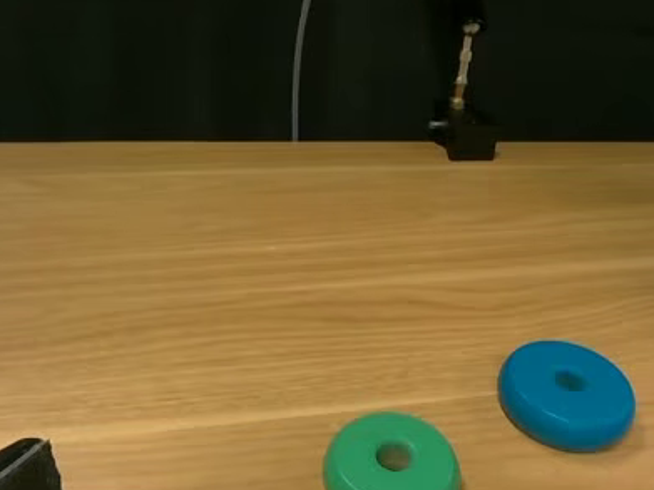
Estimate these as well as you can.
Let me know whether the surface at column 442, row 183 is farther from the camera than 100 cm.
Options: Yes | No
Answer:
No
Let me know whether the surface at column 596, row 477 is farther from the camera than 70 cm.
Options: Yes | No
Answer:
No
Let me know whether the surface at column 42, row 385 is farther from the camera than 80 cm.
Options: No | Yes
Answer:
No
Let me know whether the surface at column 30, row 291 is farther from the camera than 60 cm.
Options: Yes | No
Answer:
No
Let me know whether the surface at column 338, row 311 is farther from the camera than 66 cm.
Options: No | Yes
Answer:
No
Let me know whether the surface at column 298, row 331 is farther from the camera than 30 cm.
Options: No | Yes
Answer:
Yes
